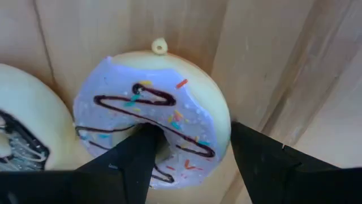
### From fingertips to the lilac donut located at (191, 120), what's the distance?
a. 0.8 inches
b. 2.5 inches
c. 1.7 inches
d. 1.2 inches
d

